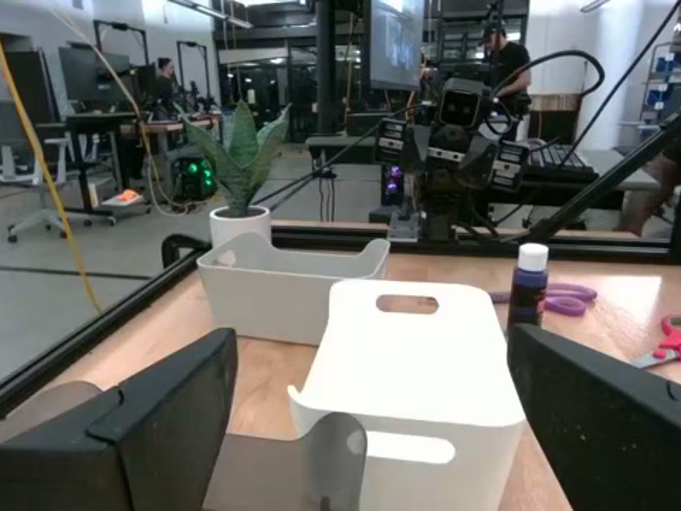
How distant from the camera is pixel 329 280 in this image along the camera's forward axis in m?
0.438

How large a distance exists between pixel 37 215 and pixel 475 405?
479.1 cm

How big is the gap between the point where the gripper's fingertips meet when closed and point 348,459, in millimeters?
156

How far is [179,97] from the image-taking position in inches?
180.12

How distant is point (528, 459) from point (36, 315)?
2731mm

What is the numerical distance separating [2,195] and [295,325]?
19.588 feet

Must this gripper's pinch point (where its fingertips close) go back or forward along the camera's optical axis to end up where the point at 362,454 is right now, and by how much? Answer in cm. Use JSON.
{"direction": "forward", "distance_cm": 12.1}

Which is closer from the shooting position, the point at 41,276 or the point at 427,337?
the point at 427,337

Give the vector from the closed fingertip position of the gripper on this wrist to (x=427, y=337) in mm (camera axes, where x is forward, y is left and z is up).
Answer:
(237, -59, -41)

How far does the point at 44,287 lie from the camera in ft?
9.108

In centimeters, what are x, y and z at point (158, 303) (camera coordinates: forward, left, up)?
(57.9, 23.4, -6.1)

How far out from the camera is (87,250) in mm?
3385

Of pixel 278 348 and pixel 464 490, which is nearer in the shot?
pixel 464 490

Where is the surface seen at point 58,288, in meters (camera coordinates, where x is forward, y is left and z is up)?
(2.751, 1.733, -0.205)

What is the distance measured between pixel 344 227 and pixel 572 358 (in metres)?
0.765

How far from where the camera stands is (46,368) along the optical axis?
41.6 cm

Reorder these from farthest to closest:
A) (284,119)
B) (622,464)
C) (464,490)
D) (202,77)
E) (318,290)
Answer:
(202,77) → (284,119) → (318,290) → (464,490) → (622,464)

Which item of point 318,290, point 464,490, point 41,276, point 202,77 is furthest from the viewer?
point 202,77

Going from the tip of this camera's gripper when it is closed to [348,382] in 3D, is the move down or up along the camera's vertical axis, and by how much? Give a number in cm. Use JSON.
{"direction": "down", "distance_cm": 6.0}

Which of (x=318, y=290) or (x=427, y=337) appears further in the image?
(x=318, y=290)

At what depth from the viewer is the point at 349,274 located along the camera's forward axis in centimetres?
56.1

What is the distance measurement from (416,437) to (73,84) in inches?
174.55

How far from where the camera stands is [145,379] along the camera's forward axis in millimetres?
76

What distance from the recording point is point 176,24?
14.888ft

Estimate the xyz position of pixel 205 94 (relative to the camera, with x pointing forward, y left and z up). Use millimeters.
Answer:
(4737, 1413, 1675)

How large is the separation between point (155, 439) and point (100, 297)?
2.906m

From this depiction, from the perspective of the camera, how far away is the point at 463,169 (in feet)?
1.770
